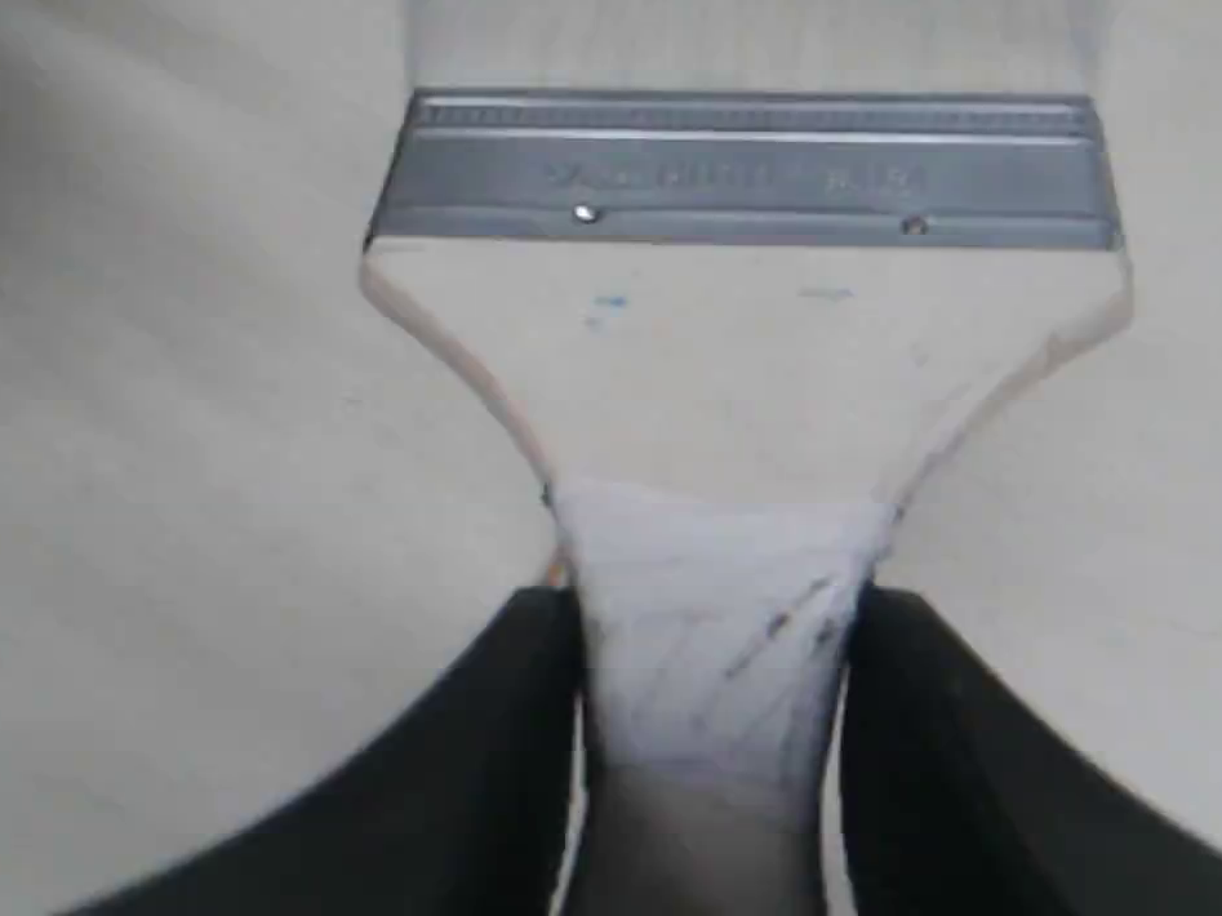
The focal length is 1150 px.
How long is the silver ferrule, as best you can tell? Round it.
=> Approximately 8 centimeters.
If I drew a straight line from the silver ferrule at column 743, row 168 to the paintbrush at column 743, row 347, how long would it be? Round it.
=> Roughly 2 centimeters in a straight line.
